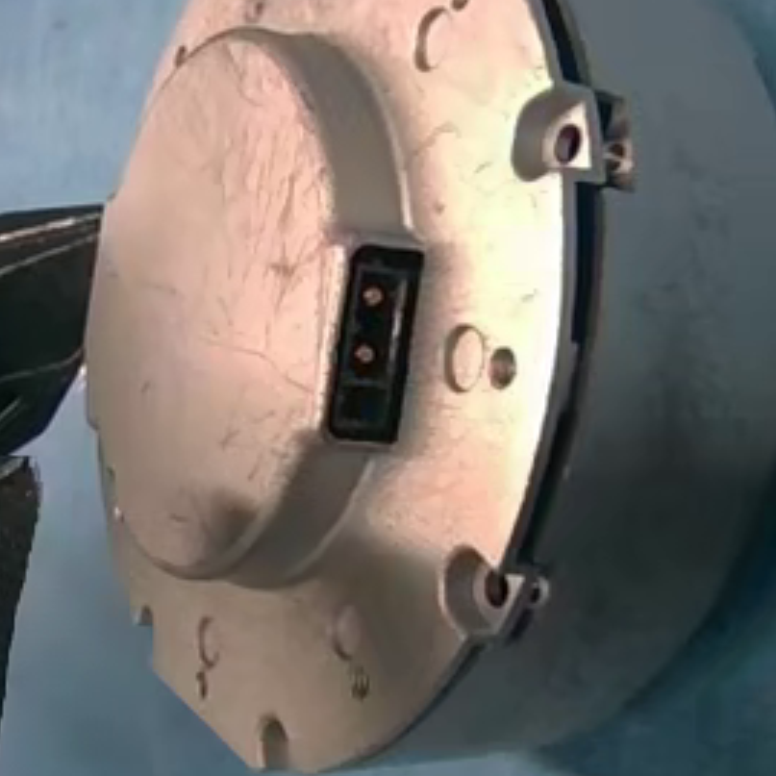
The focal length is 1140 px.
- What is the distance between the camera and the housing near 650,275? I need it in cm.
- About 9.1 cm from the camera.
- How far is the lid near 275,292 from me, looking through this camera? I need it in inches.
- The depth is 4.1 in.
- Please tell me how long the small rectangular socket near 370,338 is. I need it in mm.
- Looks like 16 mm.
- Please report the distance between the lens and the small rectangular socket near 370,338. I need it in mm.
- Looks like 97 mm.
